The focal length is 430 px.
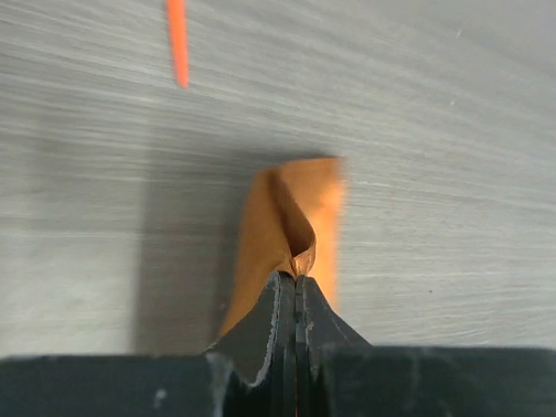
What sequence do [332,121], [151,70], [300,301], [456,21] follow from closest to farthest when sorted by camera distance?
[300,301] → [151,70] → [332,121] → [456,21]

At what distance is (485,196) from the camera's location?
46.4cm

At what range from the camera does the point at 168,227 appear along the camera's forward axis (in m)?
0.30

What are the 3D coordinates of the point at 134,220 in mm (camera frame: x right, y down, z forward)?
(-94, 8, 289)

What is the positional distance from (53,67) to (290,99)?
0.16 m

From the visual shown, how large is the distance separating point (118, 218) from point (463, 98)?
1.126 feet

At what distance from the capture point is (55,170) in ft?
0.87

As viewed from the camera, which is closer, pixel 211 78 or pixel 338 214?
pixel 211 78

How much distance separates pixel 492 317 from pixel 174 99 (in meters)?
0.43

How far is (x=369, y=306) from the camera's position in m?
0.40

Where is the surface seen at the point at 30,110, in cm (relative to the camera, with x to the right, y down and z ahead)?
(-14.0, -5.5, 25.6)

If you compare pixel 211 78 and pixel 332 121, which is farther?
pixel 332 121

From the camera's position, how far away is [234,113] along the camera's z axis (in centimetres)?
31.5

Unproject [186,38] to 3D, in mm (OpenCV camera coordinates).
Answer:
(-59, -111, 293)

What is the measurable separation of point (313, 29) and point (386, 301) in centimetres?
25.0

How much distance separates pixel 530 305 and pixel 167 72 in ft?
1.69

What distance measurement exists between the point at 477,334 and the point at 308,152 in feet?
1.03

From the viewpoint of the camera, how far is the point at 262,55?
0.32 meters

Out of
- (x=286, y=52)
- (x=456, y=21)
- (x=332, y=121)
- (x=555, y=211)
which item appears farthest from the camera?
(x=555, y=211)

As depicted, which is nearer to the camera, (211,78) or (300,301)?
(300,301)

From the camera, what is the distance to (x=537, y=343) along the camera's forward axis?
1.829 ft

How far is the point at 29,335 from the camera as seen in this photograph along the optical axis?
0.874ft

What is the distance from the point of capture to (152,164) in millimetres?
291
